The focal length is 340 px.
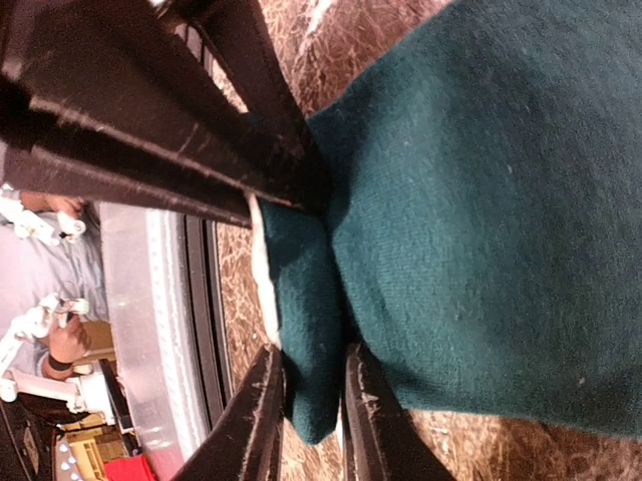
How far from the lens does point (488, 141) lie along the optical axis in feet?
0.180

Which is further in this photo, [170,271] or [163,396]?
[163,396]

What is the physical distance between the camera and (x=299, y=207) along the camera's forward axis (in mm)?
82

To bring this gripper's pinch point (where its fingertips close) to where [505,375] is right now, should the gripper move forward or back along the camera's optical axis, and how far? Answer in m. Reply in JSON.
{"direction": "back", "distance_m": 0.026}

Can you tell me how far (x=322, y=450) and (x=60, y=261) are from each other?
0.940m

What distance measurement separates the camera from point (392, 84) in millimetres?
70

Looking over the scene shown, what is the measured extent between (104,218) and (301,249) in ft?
1.786

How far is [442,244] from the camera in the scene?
2.51 inches

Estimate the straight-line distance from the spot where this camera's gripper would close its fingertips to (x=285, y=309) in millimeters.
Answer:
16

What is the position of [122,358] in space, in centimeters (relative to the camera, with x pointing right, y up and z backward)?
(-29.7, -18.5, -46.7)

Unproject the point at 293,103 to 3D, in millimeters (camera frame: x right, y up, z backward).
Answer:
(-4, 34, -81)

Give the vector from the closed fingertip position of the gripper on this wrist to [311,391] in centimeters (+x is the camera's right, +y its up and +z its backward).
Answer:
(-0.1, -0.6, 0.4)

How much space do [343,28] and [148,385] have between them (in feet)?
1.192

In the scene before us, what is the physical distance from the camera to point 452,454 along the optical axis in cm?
6.8

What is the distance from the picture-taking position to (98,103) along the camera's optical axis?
4.2 centimetres

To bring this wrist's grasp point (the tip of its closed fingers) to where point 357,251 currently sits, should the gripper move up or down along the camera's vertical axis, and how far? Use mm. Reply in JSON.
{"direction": "up", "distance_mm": 28}

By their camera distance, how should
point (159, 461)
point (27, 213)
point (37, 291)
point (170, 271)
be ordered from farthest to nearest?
point (37, 291) > point (27, 213) > point (159, 461) > point (170, 271)

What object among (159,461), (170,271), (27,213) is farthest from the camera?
(27,213)

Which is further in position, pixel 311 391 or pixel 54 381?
pixel 54 381

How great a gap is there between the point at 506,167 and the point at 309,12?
86 mm

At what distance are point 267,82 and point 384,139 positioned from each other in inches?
1.23

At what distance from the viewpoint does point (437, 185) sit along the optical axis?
6.4 centimetres

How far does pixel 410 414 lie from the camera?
0.079 metres

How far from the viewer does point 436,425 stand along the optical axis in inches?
2.85

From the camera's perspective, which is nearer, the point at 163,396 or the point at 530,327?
the point at 530,327

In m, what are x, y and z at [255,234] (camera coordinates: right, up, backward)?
(-0.014, 0.002, -0.085)

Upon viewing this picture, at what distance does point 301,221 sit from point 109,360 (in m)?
1.005
